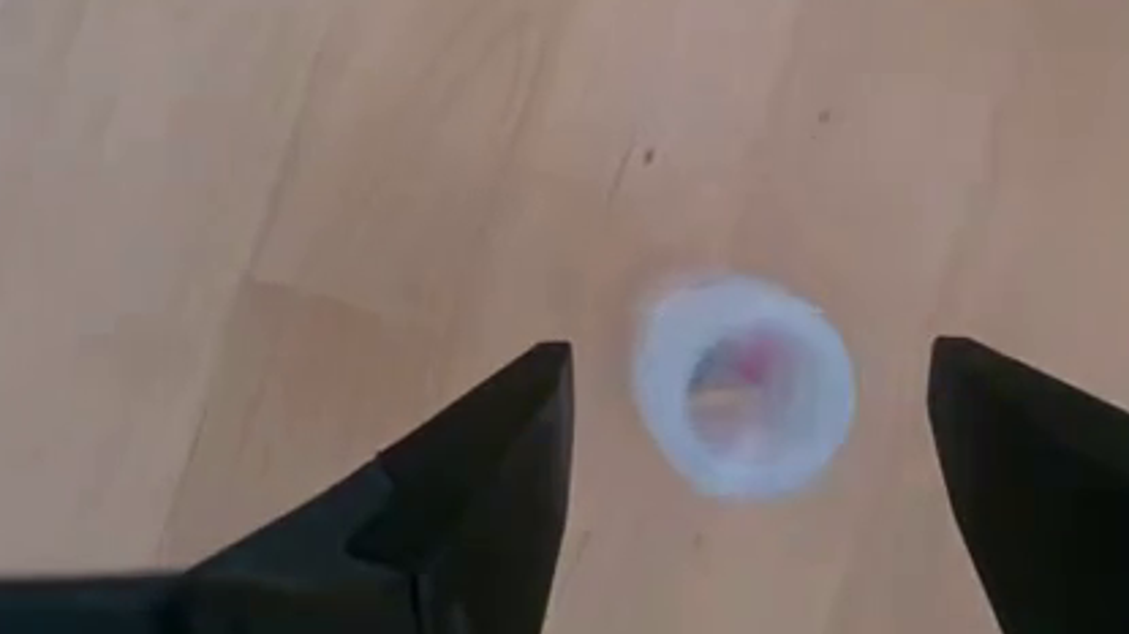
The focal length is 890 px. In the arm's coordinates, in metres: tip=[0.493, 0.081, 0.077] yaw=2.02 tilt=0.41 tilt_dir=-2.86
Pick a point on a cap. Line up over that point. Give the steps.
Cap: at (744, 382)
Going straight down, the gripper lands at: (709, 337)
Offset right in the image ~ 0.008 m
Offset up in the image ~ -0.009 m
Image right, in the arm's axes = (cos(yaw), sin(yaw)) = (cos(2.02), sin(2.02)) = (-0.434, 0.901)
Image up, in the arm's axes = (-sin(yaw), cos(yaw)) = (-0.901, -0.434)
Move = offset right * image right + offset up * image up = 0.008 * (-0.434, 0.901) + (-0.009) * (-0.901, -0.434) = (0.005, 0.011) m
Goal = tip + move = (0.493, 0.081) + (0.005, 0.011) = (0.498, 0.092) m
Length of the move = sqrt(0.005**2 + 0.011**2) = 0.012 m
Already lined up (within 0.02 m)? 0.012 < 0.02, so yes
